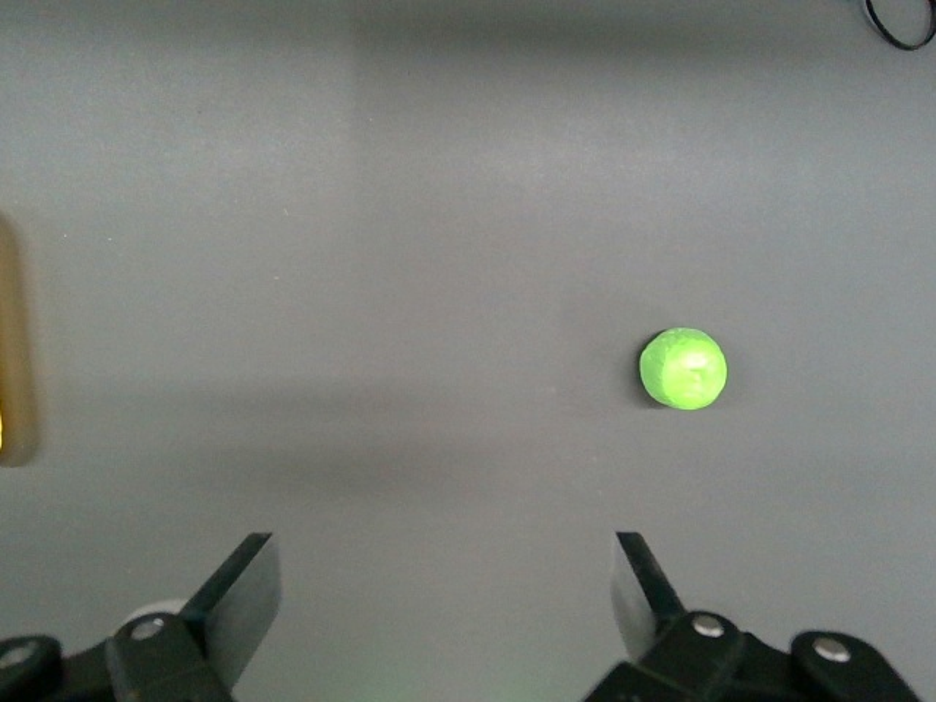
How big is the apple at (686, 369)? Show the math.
True size ≈ 7.9 cm
Edges: (638, 369), (727, 369)
Size in the image = 727 - 638 = 89 px
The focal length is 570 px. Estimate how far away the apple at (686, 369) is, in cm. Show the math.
Distance from the camera = focal length · true size / size in the image = 570 · 7.9 / 89 = 50.6 cm
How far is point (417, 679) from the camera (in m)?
0.638
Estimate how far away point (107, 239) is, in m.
0.545
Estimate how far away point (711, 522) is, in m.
0.601
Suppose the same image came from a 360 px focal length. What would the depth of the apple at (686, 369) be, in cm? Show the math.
Distance from the camera = focal length · true size / size in the image = 360 · 7.9 / 89 = 32.0 cm
